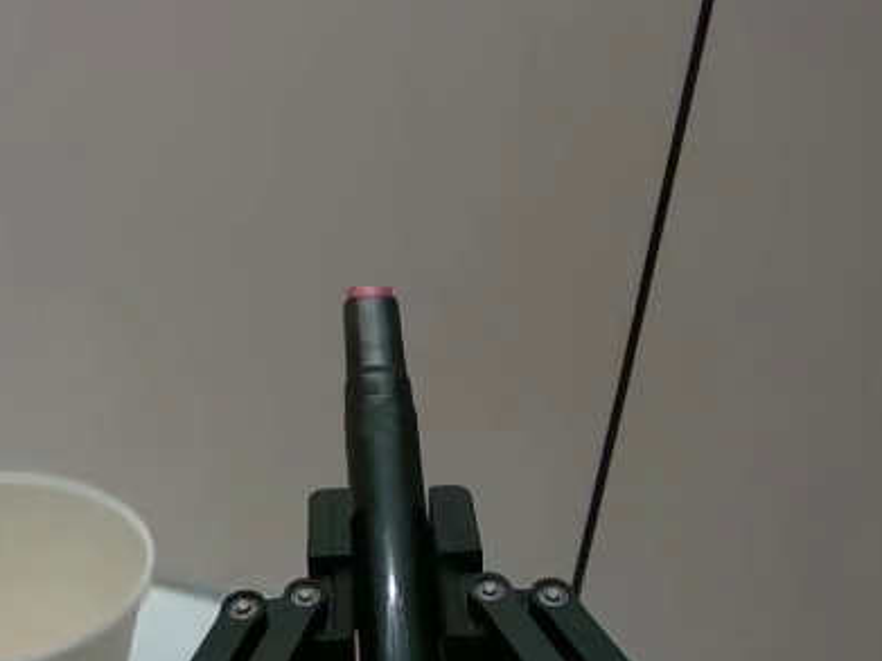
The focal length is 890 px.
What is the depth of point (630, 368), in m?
0.355
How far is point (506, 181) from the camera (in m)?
0.344
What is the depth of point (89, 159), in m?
0.378
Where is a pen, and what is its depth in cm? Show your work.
Position in the image: (380, 432)
Endpoints: (352, 493), (422, 489)
Size in pixels = sqrt((422 - 352)^2 + (493 - 489)^2) = 70 px
Actual size: about 1.2 cm
Depth = focal length * actual size / size in pixels = 890 * 1.2 / 70 = 15.3 cm
